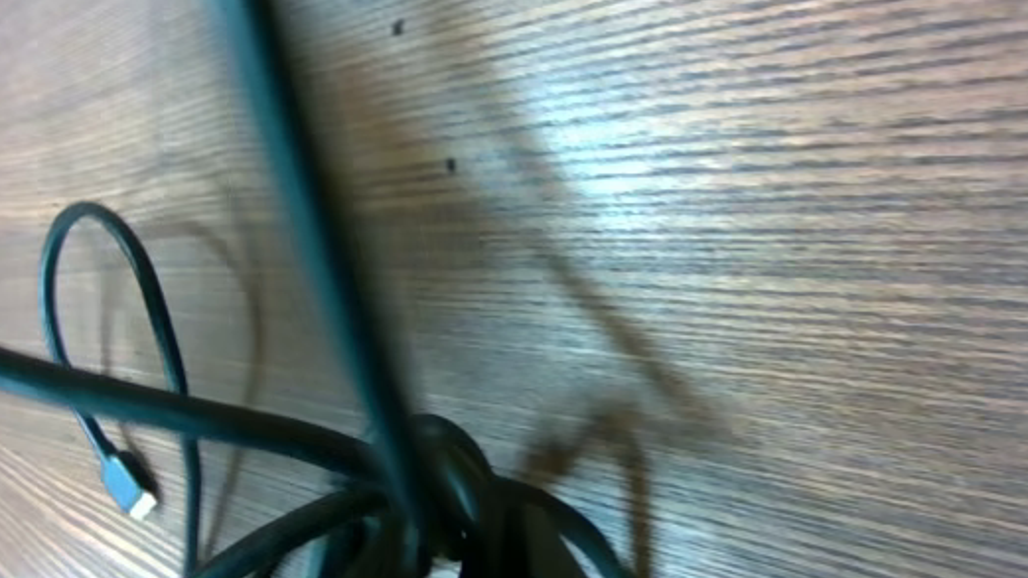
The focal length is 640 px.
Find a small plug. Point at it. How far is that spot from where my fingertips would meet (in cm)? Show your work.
Where the fingertips would meet: at (471, 533), depth ≈ 9.5 cm
Small plug: at (127, 478), depth ≈ 25.4 cm
Ahead = object depth − fingertip depth = 25.4 − 9.5 = 15.9 cm
Right of the fingertips ≈ -13.8 cm
Down from the fingertips ≈ 3.7 cm
Distance = √(ahead² + right² + down²) = √(15.9² + (-13.8)² + 3.7²) = 21.4 cm
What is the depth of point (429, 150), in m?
0.153
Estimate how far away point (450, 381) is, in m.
0.155
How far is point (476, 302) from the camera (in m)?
0.148
